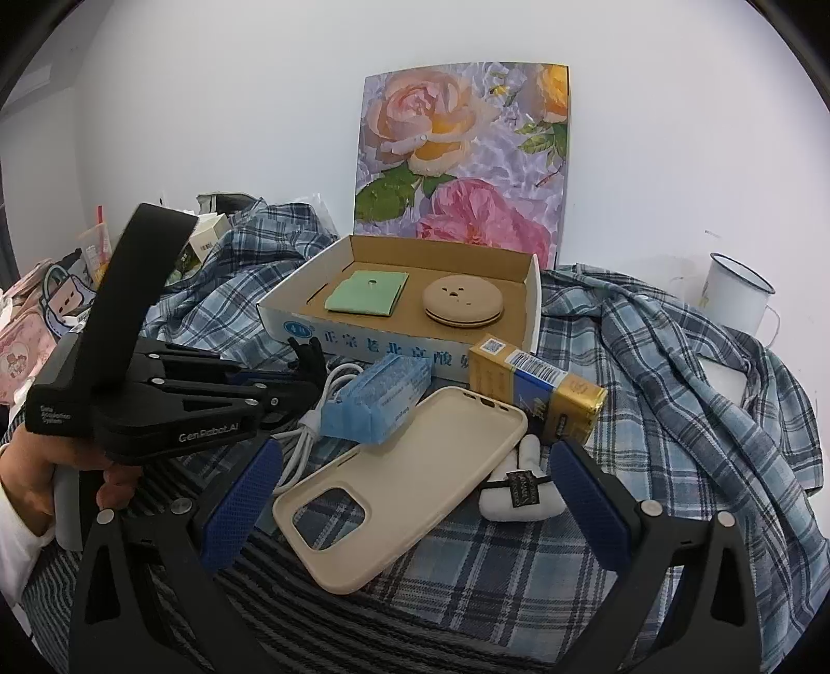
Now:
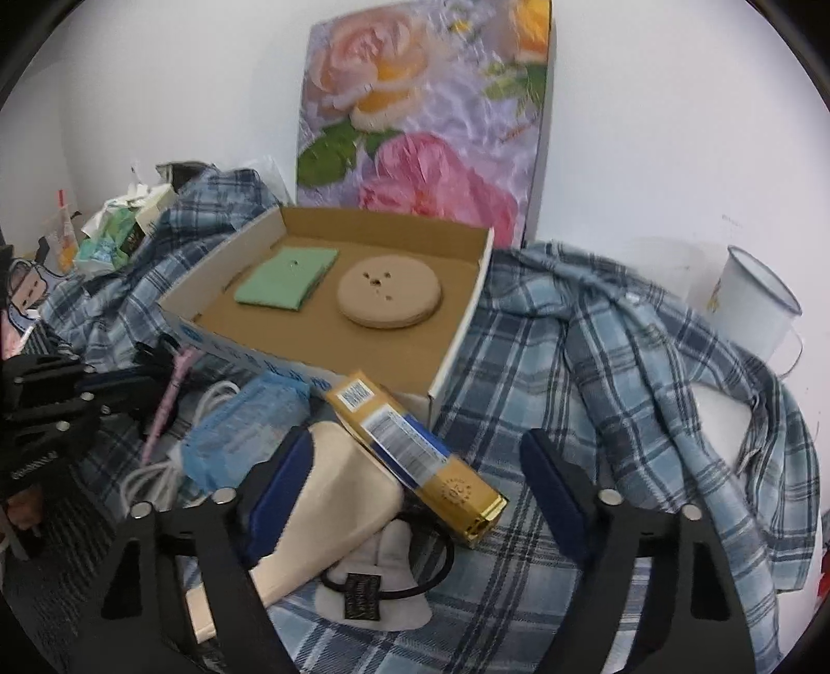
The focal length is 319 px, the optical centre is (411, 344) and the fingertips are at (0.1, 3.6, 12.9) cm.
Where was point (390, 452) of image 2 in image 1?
[530, 372]
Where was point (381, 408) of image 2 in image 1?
[514, 351]
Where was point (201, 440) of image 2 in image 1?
[360, 393]
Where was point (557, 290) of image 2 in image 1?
[587, 297]
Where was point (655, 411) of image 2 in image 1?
[672, 368]
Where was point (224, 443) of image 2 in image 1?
[380, 395]
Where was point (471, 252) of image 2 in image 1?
[518, 274]
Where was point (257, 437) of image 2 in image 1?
[402, 393]
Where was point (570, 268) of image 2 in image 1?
[595, 279]
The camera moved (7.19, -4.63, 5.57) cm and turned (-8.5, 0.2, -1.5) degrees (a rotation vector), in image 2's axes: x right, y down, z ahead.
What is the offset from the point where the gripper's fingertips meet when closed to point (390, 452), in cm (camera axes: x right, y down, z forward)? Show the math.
Same point in image 1: (530, 372)
Lens distortion: too large to triangulate
Depth ≈ 11.0 cm
Right of the camera ≈ -0.7 cm
Down from the camera ≈ 3.9 cm
From the fingertips = (right, down, depth) - fingertips = (-0.7, 3.9, 11.0) - (0.1, 3.6, 12.9) = (-0.8, 0.3, -1.9) cm
Between the fingers? yes
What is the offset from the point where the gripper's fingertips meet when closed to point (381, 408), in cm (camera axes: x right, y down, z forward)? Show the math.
Same point in image 1: (514, 351)
Lens distortion: small
With the camera's turn undone = (514, 351) rotated by (8.5, -0.2, 1.5) degrees = (514, 306)
Disparity in x = 514 - 381 = 133 px
Pixels from centre = 514 - 411 = 103 px
Depth = (focal length · move right - pixels from centre · move ahead) / disparity = (319 · 7.19 - 103 · 5.57) / 133 = (2293.61 - 573.71) / 133 = 1719.9 / 133 = 12.9 cm
Right of the camera = (x - centre x) · depth / focal length = (381 - 411) · 12.9 / 319 = -1.2 cm
Down from the camera = (y - centre y) · depth / focal length = (408 - 344) · 12.9 / 319 = 2.6 cm
From the fingertips = (right, down, depth) - fingertips = (-1.2, 2.6, 12.9) - (0.1, 3.6, 12.9) = (-1.3, -1.0, 0.0) cm
Between the fingers? yes
